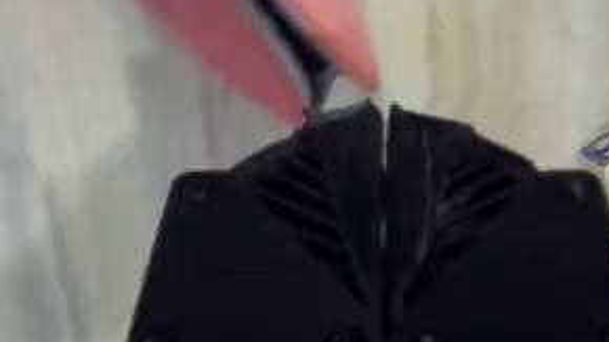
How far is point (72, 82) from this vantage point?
42.5cm

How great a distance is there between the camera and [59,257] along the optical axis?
46.6 cm

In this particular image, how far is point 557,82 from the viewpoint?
0.487 meters

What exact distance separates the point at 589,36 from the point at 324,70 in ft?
0.706

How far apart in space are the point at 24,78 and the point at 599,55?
349 millimetres

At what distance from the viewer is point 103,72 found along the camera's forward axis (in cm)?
42.6

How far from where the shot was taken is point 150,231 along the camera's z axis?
471mm

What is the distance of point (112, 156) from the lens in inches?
17.58

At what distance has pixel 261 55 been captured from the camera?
0.356 m

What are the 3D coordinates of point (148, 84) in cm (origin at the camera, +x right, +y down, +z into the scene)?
(-8.6, -4.8, 43.4)

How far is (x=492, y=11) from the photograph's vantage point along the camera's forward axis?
0.458m

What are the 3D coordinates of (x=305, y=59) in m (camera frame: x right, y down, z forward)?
(0.001, -0.051, 0.351)

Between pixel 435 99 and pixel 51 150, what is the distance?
0.225 metres

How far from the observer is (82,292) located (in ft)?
1.568

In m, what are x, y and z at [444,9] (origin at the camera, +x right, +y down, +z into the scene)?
(0.084, -0.097, 0.450)
